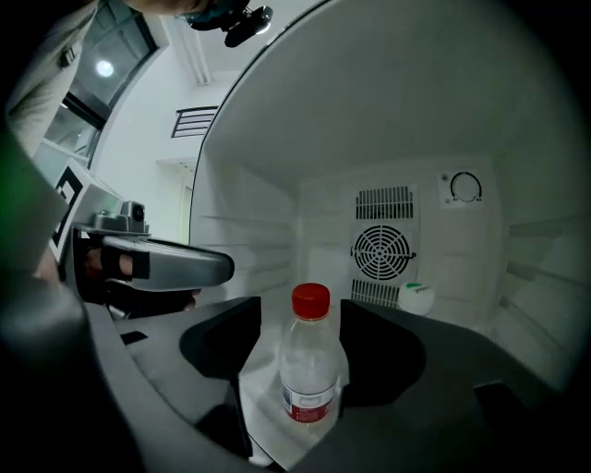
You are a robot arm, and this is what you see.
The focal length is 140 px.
Query: Depth of the fan grille at (381, 252) from the viewer? Report lengths in mm.
Result: About 174 mm.
Query: what depth is the spot at (327, 194) at
Report lengths in mm.
Result: About 245 mm.
Query: From this vantage point, how far off is the spot at (203, 224)? Report lengths in mm.
Result: About 172 mm.
Query: How far is the spot at (247, 261) from me, looking through this camera? Report lengths in mm.
Result: About 220 mm.
Query: Pick the nearer of the spot at (317, 258) and the spot at (416, 209).
Result: The spot at (416, 209).
Query: Looking at this photo, what's the depth of the spot at (186, 156)? Report lengths in mm.
Result: About 1976 mm.
Query: I'd like to know the distance between the spot at (247, 261) and the fan grille at (381, 252). Report lengths in mm.
Result: About 204 mm.
